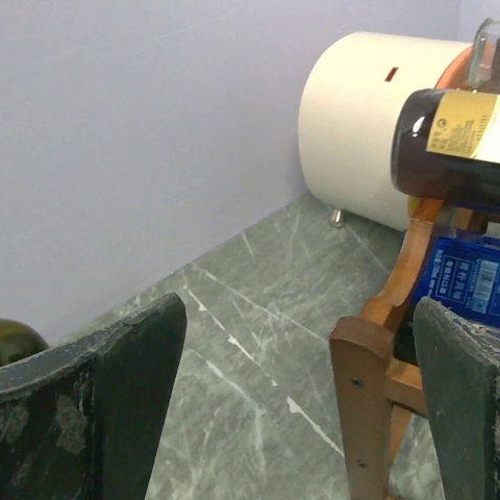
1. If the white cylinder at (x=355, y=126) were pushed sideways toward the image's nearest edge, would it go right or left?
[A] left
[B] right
B
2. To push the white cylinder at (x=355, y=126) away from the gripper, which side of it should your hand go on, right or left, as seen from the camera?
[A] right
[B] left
B
